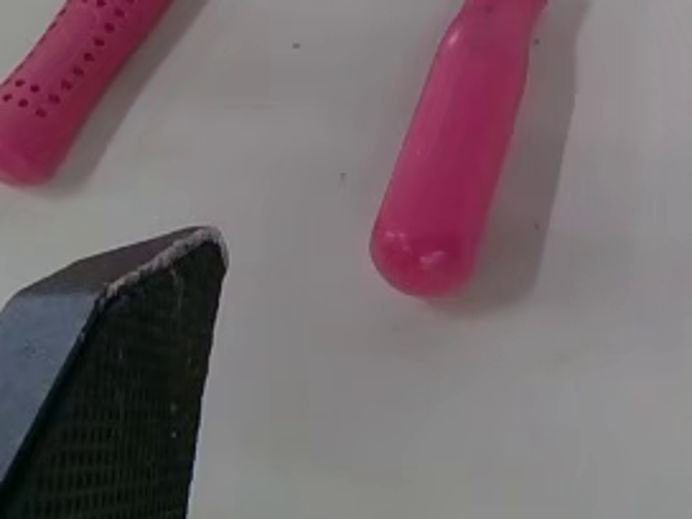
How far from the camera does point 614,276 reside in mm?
190

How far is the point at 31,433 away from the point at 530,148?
0.157 metres

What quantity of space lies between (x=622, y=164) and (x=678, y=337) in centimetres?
4.0

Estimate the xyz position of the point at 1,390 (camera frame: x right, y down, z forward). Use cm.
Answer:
(-2.2, 0.8, 7.0)

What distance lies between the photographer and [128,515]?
0.259 feet

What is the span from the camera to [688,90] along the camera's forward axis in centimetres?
20.5

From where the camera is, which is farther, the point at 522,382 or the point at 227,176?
the point at 227,176

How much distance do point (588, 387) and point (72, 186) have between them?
0.124 meters

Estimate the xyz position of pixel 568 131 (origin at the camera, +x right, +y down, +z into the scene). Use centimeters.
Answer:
(4.7, -2.7, 20.8)

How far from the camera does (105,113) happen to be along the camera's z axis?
242 mm

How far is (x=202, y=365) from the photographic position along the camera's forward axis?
0.326ft

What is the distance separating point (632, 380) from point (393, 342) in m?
0.046

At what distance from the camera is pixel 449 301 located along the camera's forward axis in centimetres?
19.6

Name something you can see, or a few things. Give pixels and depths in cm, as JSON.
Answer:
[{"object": "pink screwdriver", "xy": [466, 113], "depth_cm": 20.3}]

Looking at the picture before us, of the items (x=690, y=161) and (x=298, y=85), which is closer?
(x=690, y=161)

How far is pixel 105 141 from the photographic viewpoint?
238 millimetres

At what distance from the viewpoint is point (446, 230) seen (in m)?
0.191
